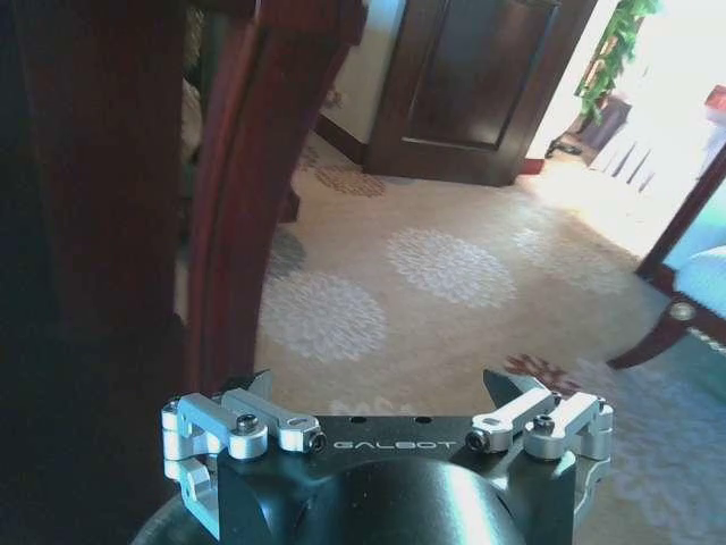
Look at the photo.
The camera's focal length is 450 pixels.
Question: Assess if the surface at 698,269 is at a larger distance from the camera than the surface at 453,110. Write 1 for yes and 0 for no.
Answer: 0

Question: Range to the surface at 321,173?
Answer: Around 6.0 ft.

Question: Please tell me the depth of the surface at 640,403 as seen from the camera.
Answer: Its depth is about 3.7 ft.

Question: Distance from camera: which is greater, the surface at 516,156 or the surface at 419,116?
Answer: The surface at 516,156 is deeper.

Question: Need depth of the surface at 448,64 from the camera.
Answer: 5.9 ft, roughly.

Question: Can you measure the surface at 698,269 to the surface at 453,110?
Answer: Looks like 4.0 ft.

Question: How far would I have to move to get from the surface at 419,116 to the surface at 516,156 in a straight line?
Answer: About 2.0 ft apart.

